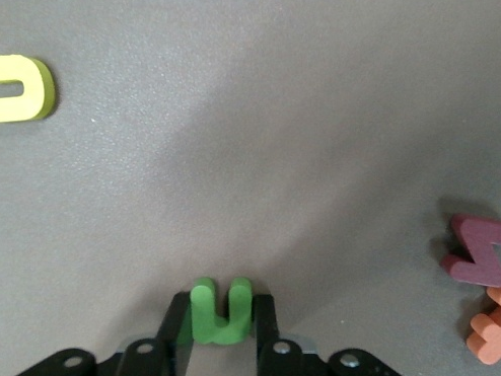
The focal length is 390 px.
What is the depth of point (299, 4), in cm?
14.0
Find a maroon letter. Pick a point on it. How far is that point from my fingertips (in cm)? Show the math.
Where the fingertips would meet: pixel (220, 317), depth ~ 16.4 cm
Maroon letter: pixel (479, 247), depth ~ 14.3 cm
Forward = object depth - fingertip depth = 14.3 - 16.4 = -2.1 cm
Right of the fingertips ~ 9.6 cm
Down from the fingertips ~ -3.3 cm
Distance = sqrt(forward**2 + right**2 + down**2) = sqrt((-2.1)**2 + 9.6**2 + (-3.3)**2) = 10.4 cm
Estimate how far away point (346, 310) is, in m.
0.156
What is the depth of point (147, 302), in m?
0.156
